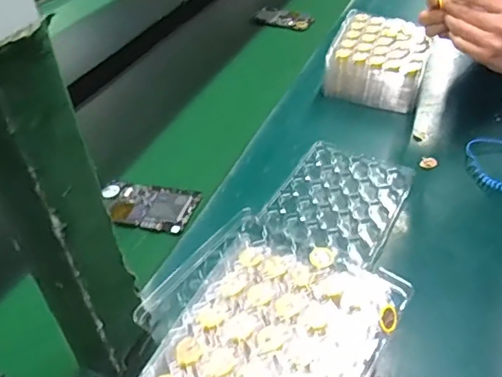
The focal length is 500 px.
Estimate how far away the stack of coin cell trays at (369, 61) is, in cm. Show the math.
Opposite edges: (329, 48), (424, 72)
Physical size ≈ 15.8 cm
Apparent size = √((424 − 329)² + (72 − 48)²) = 98 px
Distance = focal length × physical size / apparent size = 500 × 15.8 / 98 = 80.6 cm
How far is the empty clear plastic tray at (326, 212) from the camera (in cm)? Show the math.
Opposite edges: (266, 203), (387, 240)
Physical size ≈ 15.0 cm
Apparent size = √((387 − 266)² + (240 − 203)²) = 127 px
Distance = focal length × physical size / apparent size = 500 × 15.0 / 127 = 59.1 cm
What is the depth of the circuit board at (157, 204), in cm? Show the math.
Opposite edges: (101, 193), (197, 206)
Physical size ≈ 11.5 cm
Apparent size = √((197 − 101)² + (206 − 193)²) = 97 px
Distance = focal length × physical size / apparent size = 500 × 11.5 / 97 = 59.3 cm
